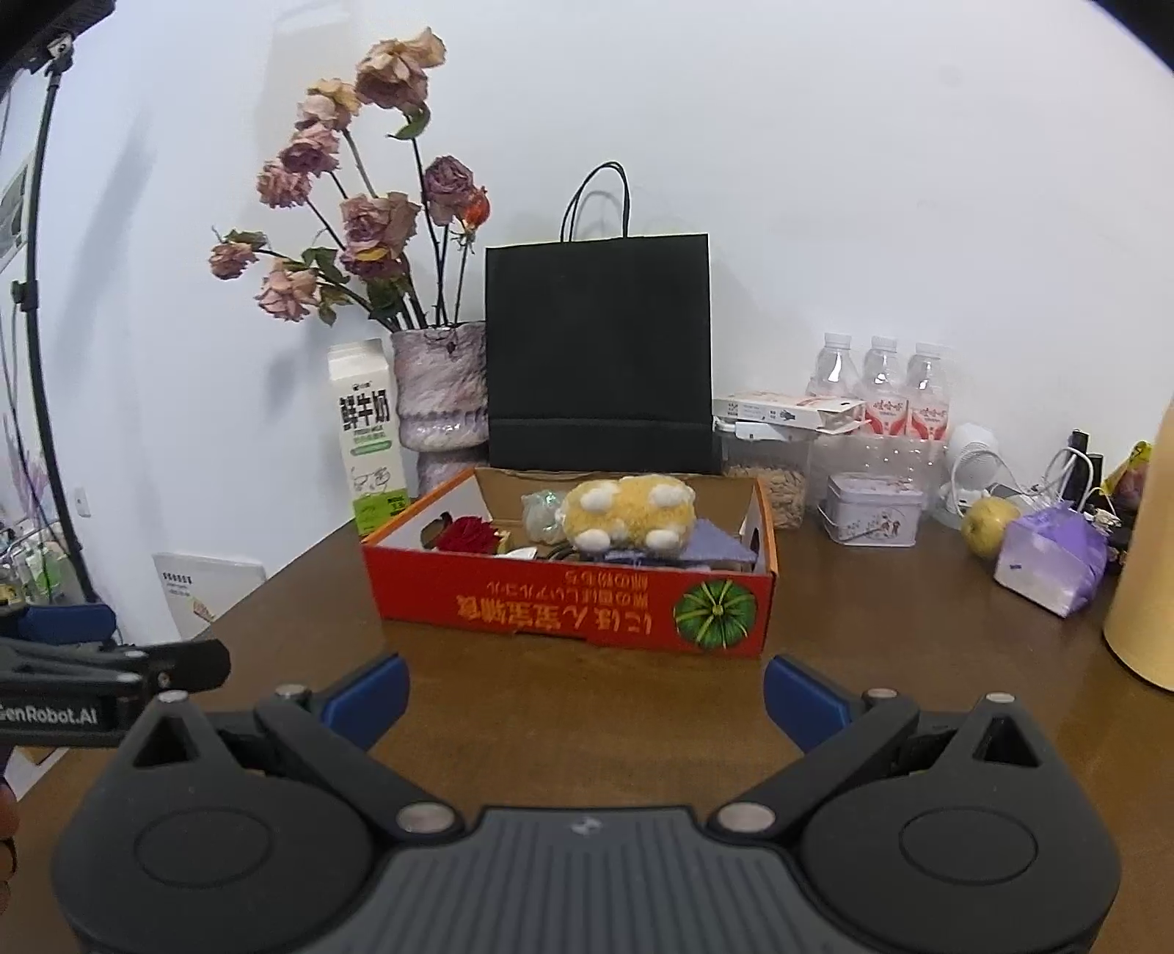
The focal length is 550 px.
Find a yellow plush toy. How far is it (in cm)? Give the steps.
Position in the image: (632, 512)
Edge pixels: (561, 515), (696, 515)
Apparent span = 696 - 561 = 135 px
Actual span ≈ 10.0 cm
Depth = focal length × actual span / apparent span = 550 × 10.0 / 135 = 40.7 cm
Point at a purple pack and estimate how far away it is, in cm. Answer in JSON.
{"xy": [1050, 562], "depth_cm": 38.2}
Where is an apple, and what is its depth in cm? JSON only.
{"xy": [987, 523], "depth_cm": 47.0}
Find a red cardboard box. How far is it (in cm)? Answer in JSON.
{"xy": [573, 610], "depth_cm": 39.8}
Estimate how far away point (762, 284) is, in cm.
59.5
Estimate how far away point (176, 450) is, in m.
0.881
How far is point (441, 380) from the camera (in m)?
0.593
